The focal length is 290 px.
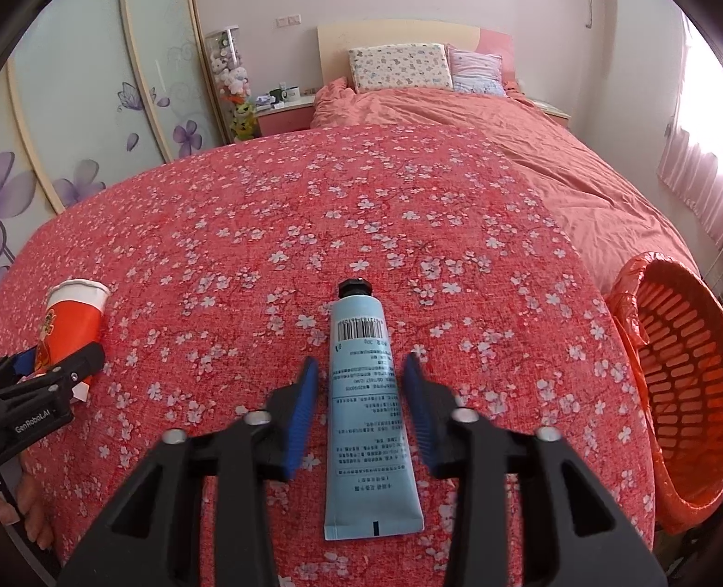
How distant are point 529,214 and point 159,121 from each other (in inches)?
69.30

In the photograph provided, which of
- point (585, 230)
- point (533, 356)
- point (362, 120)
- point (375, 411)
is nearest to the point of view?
point (375, 411)

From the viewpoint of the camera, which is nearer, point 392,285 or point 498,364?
point 498,364

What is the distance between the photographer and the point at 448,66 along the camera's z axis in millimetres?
1418

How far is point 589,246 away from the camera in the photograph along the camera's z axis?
50.1 centimetres

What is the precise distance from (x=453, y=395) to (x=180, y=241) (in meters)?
0.23

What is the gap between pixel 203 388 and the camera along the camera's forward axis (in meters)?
0.12

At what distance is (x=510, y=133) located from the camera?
999mm

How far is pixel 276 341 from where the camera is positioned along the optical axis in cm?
14.1

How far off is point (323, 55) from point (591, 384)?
7.096ft

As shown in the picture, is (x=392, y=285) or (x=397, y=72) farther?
(x=397, y=72)

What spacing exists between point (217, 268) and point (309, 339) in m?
0.09

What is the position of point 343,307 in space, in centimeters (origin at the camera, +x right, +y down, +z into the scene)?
(-0.8, 0.6, 12.9)

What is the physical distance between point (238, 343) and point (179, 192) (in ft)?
0.80

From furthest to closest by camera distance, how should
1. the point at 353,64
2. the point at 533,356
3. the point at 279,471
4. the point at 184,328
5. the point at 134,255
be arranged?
the point at 353,64 > the point at 134,255 > the point at 184,328 > the point at 533,356 > the point at 279,471

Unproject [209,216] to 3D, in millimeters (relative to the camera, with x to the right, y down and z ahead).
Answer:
(-136, -69, 224)

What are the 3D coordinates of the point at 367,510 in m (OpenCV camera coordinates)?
(0.002, 0.074, 0.076)

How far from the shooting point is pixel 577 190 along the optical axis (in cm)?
69.8

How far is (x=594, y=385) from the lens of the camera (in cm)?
10.8

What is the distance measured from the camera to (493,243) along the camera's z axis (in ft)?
0.58

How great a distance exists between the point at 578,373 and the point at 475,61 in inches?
87.27

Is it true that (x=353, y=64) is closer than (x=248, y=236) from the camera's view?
No

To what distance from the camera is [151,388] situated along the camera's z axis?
0.12m
